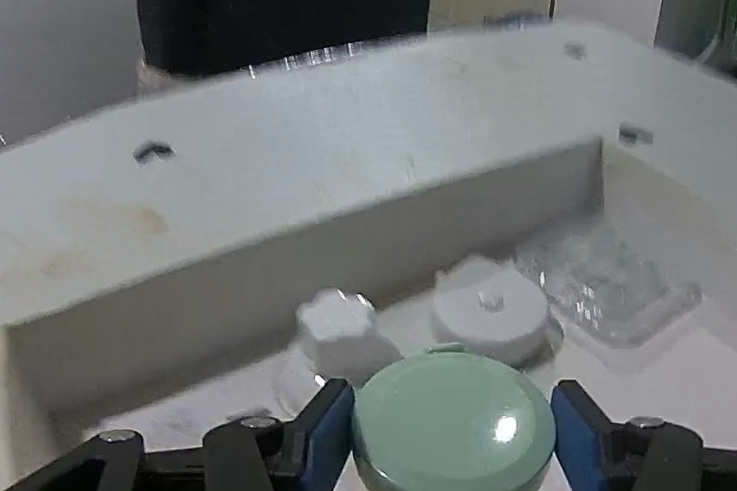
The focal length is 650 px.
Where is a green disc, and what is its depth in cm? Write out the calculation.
Location: (453, 443)
Endpoints: (353, 437), (555, 437)
Span in pixels = 555 - 353 = 202 px
Physical span ~ 4.2 cm
Depth = focal length * physical span / span in pixels = 650 * 4.2 / 202 = 13.5 cm
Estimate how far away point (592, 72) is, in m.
0.577
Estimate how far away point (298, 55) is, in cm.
69.9
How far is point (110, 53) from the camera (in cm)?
94.0
